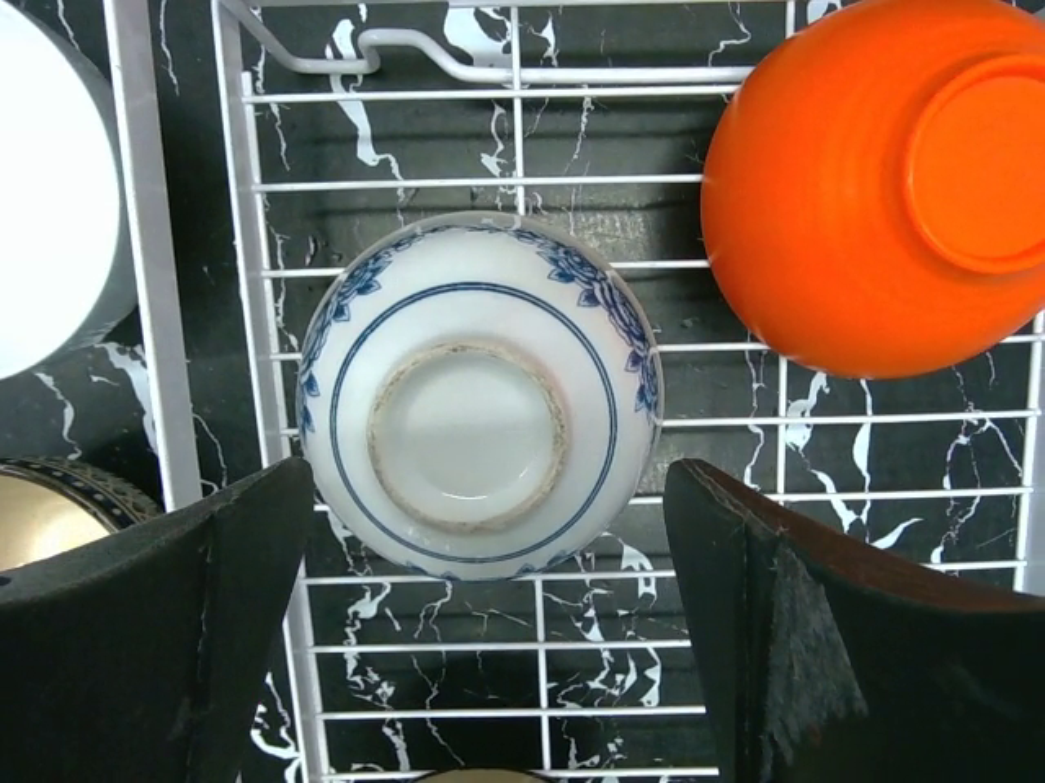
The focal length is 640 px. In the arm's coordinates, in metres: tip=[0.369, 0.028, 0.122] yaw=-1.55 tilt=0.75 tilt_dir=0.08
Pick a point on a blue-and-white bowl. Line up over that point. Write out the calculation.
Blue-and-white bowl: at (480, 382)
Spot straight below the gripper: (490, 464)
Error right in the image ~ -0.003 m
Error up in the image ~ 0.019 m
Image right, in the arm's axes = (cos(yaw), sin(yaw)) = (cos(-1.55), sin(-1.55)) = (0.021, -1.000)
Image up, in the arm's axes = (-sin(yaw), cos(yaw)) = (1.000, 0.021)
Move = error right * image right + error up * image up = -0.003 * (0.021, -1.000) + 0.019 * (1.000, 0.021) = (0.019, 0.003) m
New position = tip + move = (0.369, 0.028) + (0.019, 0.003) = (0.388, 0.031) m
Distance to move = sqrt(0.019**2 + 0.003**2) = 0.019 m
Lined up before the move (within 0.02 m)? 0.019 < 0.02, so yes
